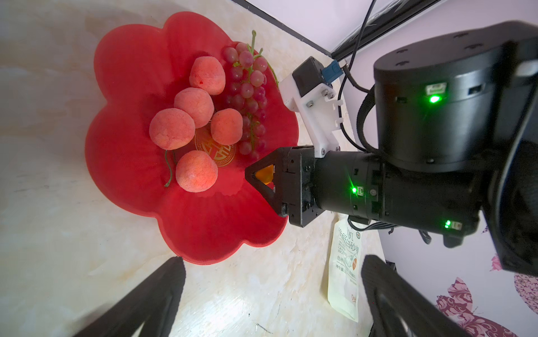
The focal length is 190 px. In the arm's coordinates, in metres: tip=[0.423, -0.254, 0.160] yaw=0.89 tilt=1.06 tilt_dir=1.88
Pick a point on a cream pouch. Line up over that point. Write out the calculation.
Cream pouch: pixel (345, 263)
Where the gripper would land: (192, 256)
Gap right in the picture ≈ 0.361 m
Gap up in the picture ≈ -0.039 m
Picture right, in the arm's axes = (cos(yaw), sin(yaw)) = (cos(0.89), sin(0.89)) = (0.629, 0.777)
Picture up, in the arm's axes = (-sin(yaw), cos(yaw)) = (-0.777, 0.629)
Move = gap right * picture right + gap up * picture up = 0.361 * (0.629, 0.777) + (-0.039) * (-0.777, 0.629) = (0.257, 0.256) m
New position = tip + move = (0.423, -0.254) + (0.257, 0.256) = (0.680, 0.002) m
Length of the move = sqrt(0.257^2 + 0.256^2) = 0.363 m
Lined up before moving (within 0.02 m)? 0.363 >= 0.02, so no
